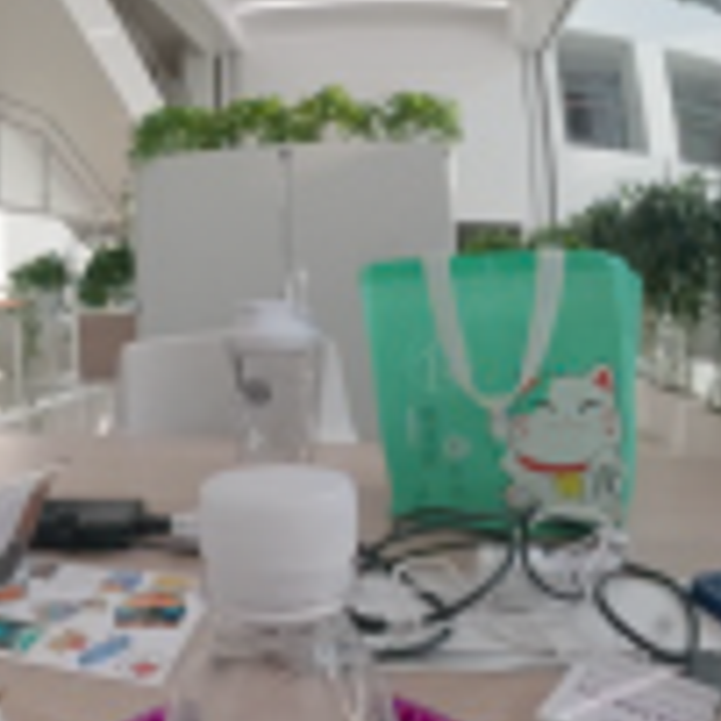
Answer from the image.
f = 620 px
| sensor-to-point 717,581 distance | 0.412 m |
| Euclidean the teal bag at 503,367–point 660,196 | 4.022 m |
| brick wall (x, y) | no brick wall in view |
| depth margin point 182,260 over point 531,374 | 2.428 m |
